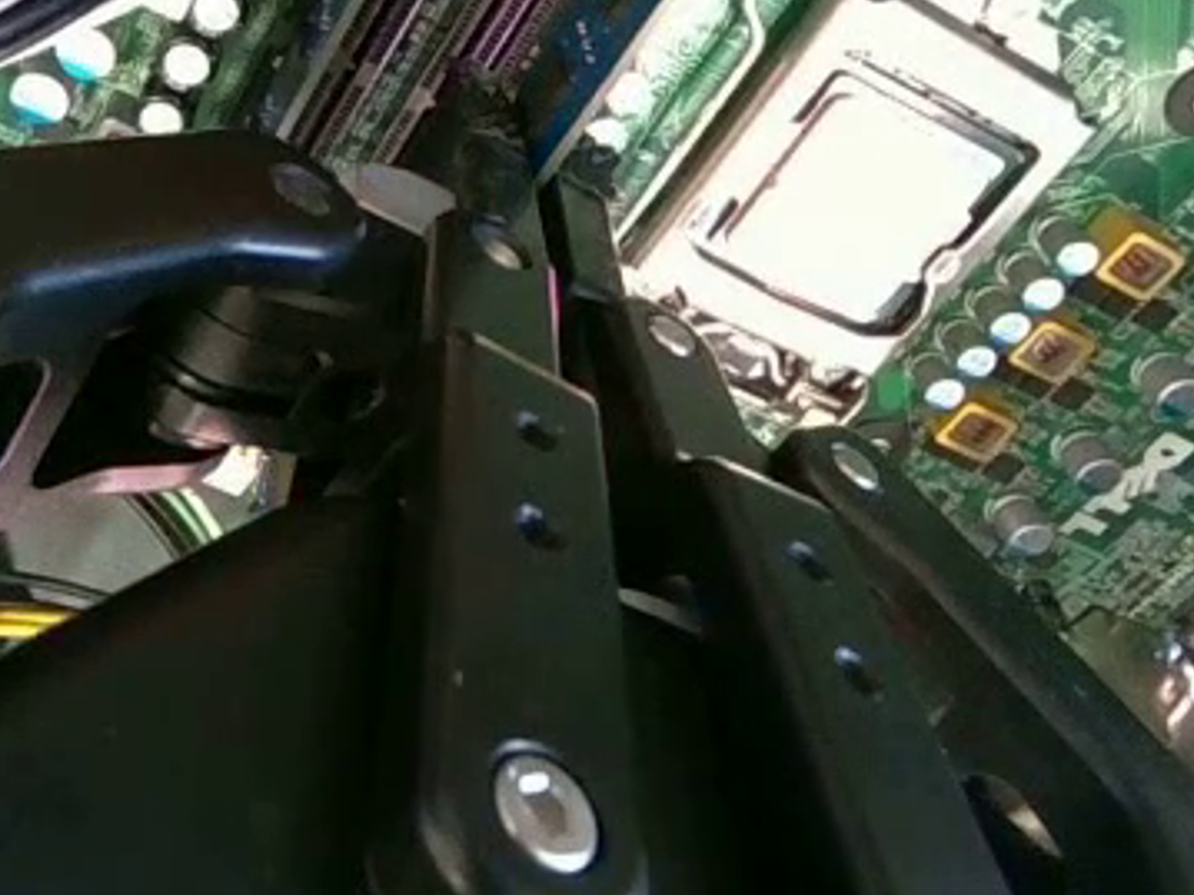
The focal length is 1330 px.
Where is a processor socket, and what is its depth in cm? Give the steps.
Pixel: (893, 144)
Edge pixels: (745, 330), (983, 30)
Apparent size = sqrt((983 - 745)^2 + (330 - 30)^2) = 383 px
Real size: about 5.5 cm
Depth = focal length * real size / apparent size = 1330 * 5.5 / 383 = 19.1 cm
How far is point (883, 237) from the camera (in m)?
0.193
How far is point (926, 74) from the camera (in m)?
0.179
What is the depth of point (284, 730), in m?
0.069
